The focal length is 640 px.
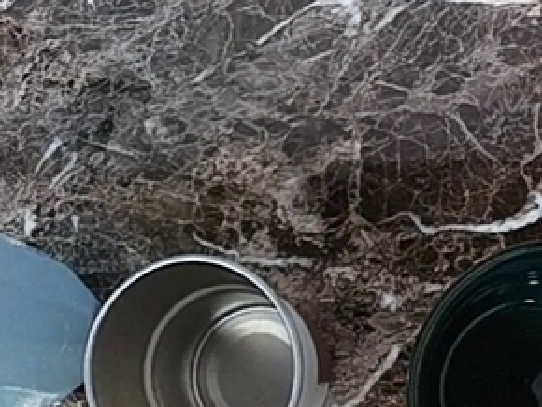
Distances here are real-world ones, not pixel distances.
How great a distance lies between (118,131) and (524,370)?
0.771 ft

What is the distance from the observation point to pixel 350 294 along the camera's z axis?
0.922ft

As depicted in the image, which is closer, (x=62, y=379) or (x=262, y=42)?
(x=62, y=379)

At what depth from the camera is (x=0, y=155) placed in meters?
0.358

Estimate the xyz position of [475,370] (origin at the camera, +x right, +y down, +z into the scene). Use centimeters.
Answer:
(8.4, 6.9, 24.8)

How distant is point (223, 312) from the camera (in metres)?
0.287

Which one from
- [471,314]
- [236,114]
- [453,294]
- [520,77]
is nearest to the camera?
[453,294]

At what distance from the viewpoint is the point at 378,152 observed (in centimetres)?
29.6

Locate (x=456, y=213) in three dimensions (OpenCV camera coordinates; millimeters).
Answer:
(83, 5, 278)

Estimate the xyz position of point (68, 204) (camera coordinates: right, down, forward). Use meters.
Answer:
(-0.109, 0.001, 0.335)

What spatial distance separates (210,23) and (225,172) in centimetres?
8.9

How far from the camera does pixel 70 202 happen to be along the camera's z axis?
0.335 m

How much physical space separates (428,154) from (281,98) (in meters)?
0.079

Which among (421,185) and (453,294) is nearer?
(453,294)

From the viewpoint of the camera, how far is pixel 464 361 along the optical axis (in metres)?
0.246

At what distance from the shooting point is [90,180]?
1.099 feet

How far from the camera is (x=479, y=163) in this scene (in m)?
0.280

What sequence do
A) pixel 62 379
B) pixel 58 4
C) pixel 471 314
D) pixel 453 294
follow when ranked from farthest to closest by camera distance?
pixel 58 4 → pixel 62 379 → pixel 471 314 → pixel 453 294

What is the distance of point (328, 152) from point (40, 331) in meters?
0.154

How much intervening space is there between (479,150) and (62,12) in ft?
0.867

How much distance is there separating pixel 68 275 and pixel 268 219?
0.096m

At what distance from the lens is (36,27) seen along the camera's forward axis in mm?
380

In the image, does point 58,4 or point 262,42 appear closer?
point 262,42
